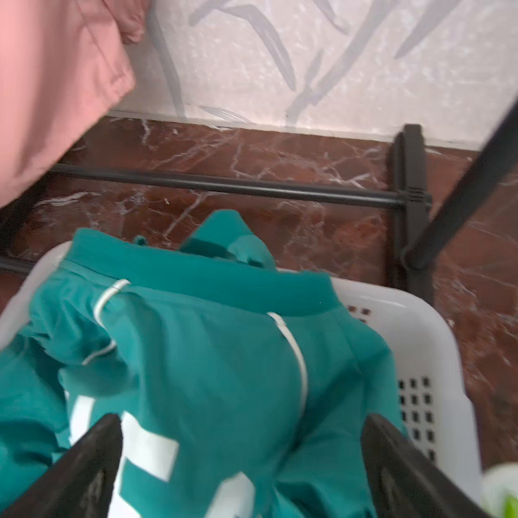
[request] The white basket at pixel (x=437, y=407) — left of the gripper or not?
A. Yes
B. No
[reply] B
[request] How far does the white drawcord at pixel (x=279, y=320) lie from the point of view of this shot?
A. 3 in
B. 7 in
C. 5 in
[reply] B
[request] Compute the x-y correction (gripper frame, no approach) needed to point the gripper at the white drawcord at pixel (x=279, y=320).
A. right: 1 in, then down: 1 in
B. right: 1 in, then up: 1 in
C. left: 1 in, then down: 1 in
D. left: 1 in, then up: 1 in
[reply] A
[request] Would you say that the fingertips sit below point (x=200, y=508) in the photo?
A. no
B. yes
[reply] A
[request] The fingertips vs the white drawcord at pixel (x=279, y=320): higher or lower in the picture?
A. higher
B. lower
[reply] B
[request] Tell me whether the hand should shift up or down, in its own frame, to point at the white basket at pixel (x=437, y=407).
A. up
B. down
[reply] B
